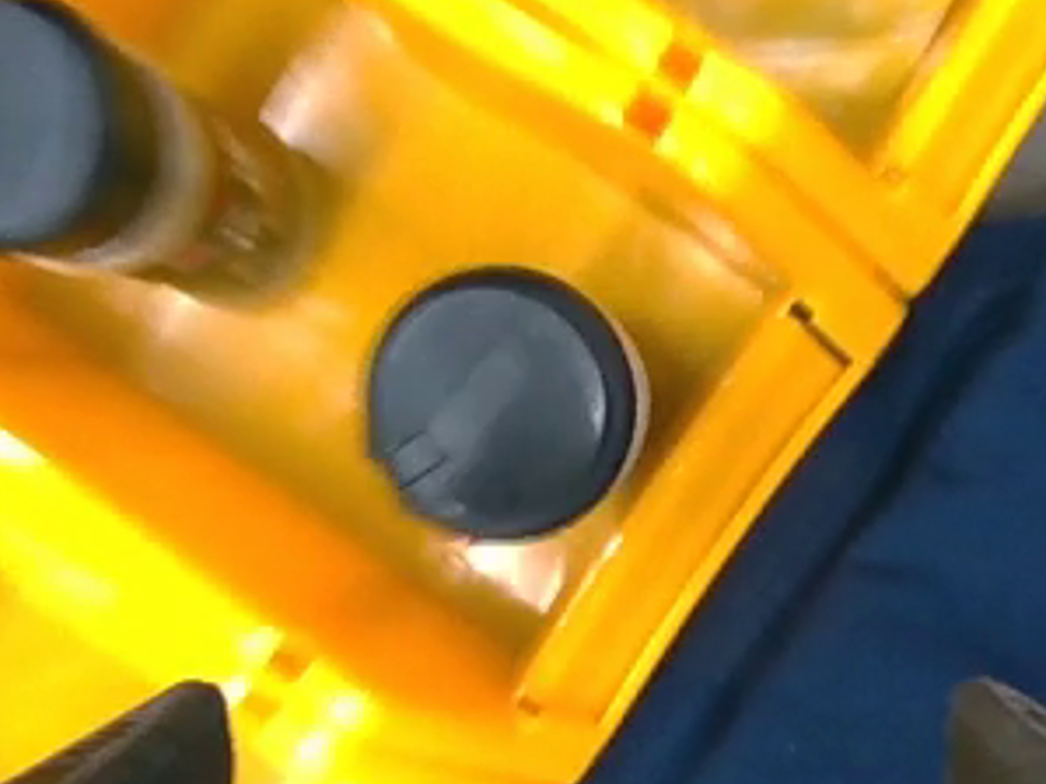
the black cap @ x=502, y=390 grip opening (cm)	4.0
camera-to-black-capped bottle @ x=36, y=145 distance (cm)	20.2
